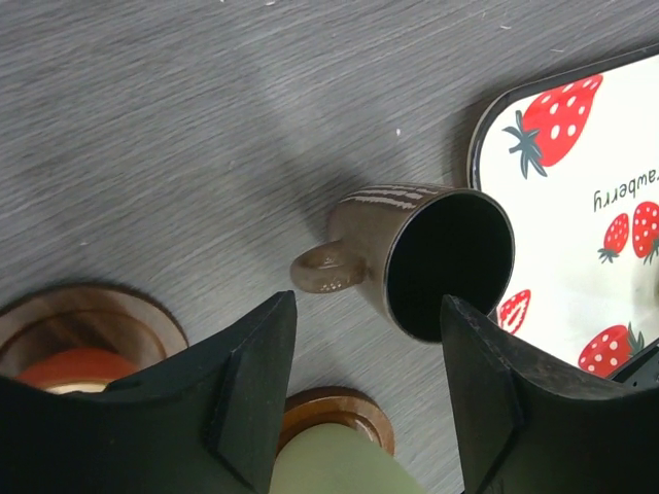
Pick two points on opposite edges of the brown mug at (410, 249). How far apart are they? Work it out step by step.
Actual size ≈ 9.5 cm
Edge pixels: (329, 215), (505, 290)
Size in the image = √((505 - 329)² + (290 - 215)²) = 191 px
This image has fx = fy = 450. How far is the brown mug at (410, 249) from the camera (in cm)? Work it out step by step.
Depth = focal length × actual size / size in the image = 450 × 9.5 / 191 = 22.4 cm
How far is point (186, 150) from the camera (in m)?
0.203
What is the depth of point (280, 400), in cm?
12.2
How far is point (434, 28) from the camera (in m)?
0.246
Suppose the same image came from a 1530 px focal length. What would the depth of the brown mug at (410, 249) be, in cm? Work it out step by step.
Depth = focal length × actual size / size in the image = 1530 × 9.5 / 191 = 76.1 cm
